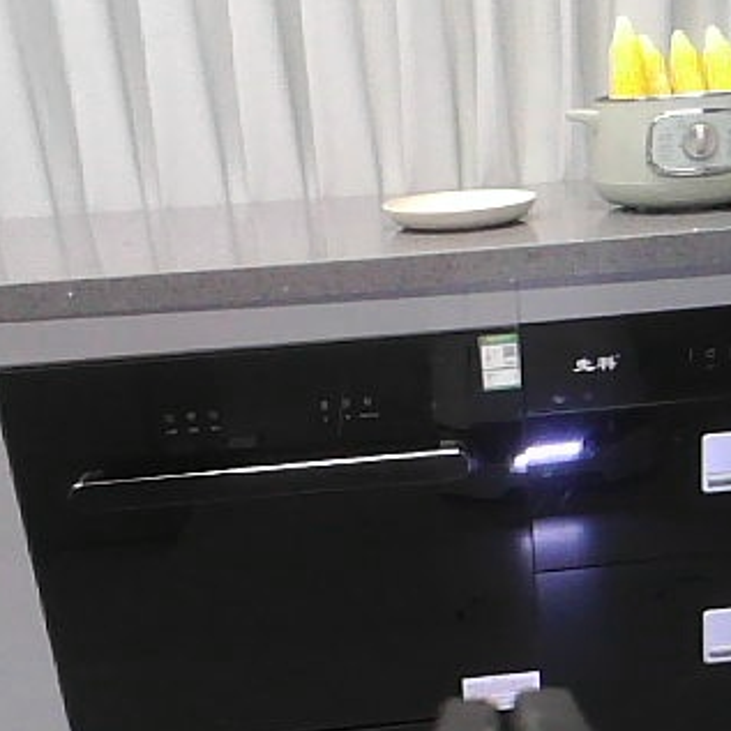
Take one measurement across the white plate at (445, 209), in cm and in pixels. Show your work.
Physical span ≈ 17.8 cm
Endpoints: (386, 209), (524, 209)
Span in pixels = 524 - 386 = 138 px
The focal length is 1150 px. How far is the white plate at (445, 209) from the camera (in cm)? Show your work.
Depth = focal length * physical span / span in pixels = 1150 * 17.8 / 138 = 148.3 cm
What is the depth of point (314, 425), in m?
1.321
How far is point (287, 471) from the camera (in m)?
1.314
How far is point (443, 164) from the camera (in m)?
1.843
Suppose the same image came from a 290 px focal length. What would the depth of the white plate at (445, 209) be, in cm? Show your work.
Depth = focal length * physical span / span in pixels = 290 * 17.8 / 138 = 37.4 cm
